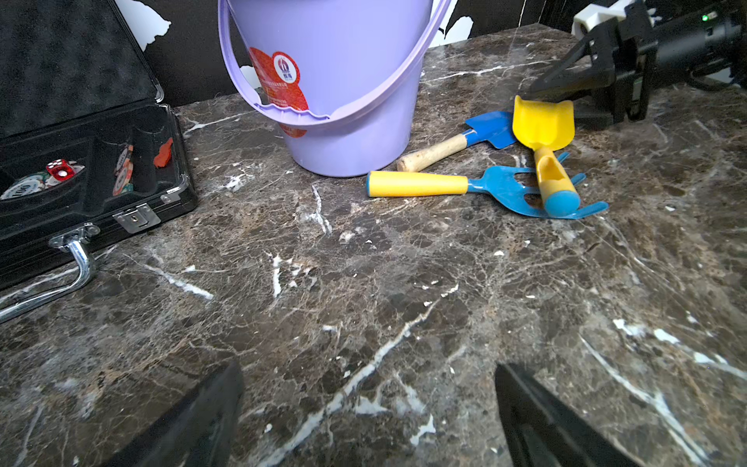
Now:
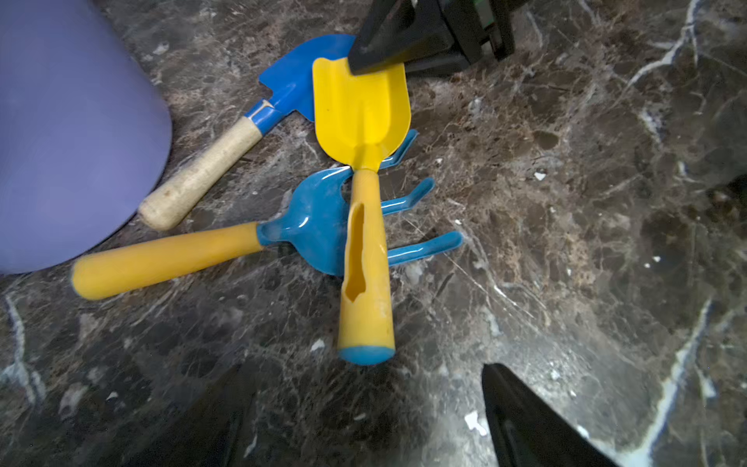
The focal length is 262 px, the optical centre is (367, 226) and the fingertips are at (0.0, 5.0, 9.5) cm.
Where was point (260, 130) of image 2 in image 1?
[466, 143]
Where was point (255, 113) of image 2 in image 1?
[466, 134]
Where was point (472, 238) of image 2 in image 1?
[614, 228]
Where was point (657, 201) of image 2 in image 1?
out of view
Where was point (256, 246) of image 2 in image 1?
[464, 191]
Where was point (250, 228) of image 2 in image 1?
[465, 179]
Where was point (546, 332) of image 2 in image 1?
[681, 293]
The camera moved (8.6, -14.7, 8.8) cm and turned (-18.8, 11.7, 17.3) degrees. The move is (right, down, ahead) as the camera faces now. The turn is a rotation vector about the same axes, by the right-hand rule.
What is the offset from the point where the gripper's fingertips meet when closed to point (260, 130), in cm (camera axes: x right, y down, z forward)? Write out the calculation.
Match in image 1: (466, 143)
Lens distortion: small
Corrected for the turn = (466, 143) rotated by (18.8, -11.7, -17.3) degrees = (375, 18)
Shift in x = 375 - 260 = 115 px
Pixels from centre = 375 - 367 = 8 px
Depth = (focal length × move right - pixels from centre × move ahead) / shift = (262 × 8.6 - 8 × 8.8) / 115 = (2253.2 - 70.4) / 115 = 2182.8 / 115 = 19.0 cm
Right of the camera ≈ -7.7 cm
Down from the camera ≈ -6.5 cm
From the fingertips = (right, down, depth) - fingertips = (-7.7, -6.5, 19.0) - (0.0, 5.0, 9.5) = (-7.7, -11.5, 9.5) cm
If I closed now, would that point be between the fingertips? no
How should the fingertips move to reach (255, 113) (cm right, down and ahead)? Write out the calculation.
Match in image 1: (466, 134)
Lens distortion: small
Corrected for the turn = (466, 134) rotated by (18.8, -11.7, -17.3) degrees = (373, 6)
Shift in x = 373 - 255 = 118 px
Pixels from centre = 373 - 367 = 6 px
Depth = (focal length × move right - pixels from centre × move ahead) / shift = (262 × 8.6 - 6 × 8.8) / 118 = (2253.2 - 52.8) / 118 = 2200.4 / 118 = 18.6 cm
Right of the camera ≈ -7.9 cm
Down from the camera ≈ -7.5 cm
From the fingertips = (right, down, depth) - fingertips = (-7.9, -7.5, 18.6) - (0.0, 5.0, 9.5) = (-7.9, -12.5, 9.1) cm
If I closed now, would that point be between the fingertips? no
